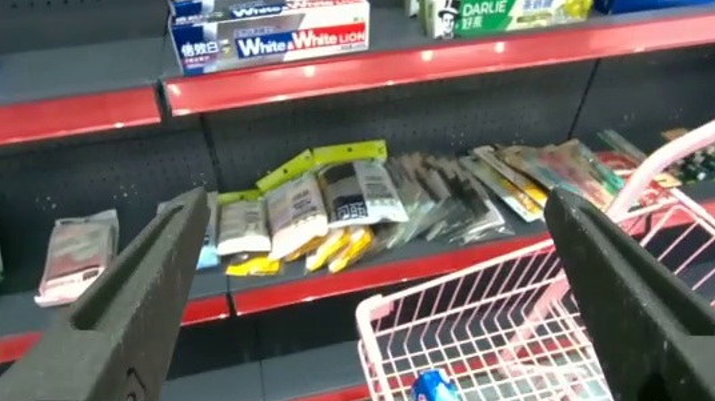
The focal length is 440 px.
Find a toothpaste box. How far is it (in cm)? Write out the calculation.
Location: (303, 29)
Edge pixels: (175, 47), (368, 21)
Span in the image = sqrt((368 - 175)**2 + (47 - 21)**2) = 195 px
Actual span ~ 23.5 cm
Distance = focal length * actual span / span in the image = 440 * 23.5 / 195 = 53.0 cm
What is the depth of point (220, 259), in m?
0.868
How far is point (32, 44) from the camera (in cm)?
68.3
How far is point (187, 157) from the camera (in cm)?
96.7
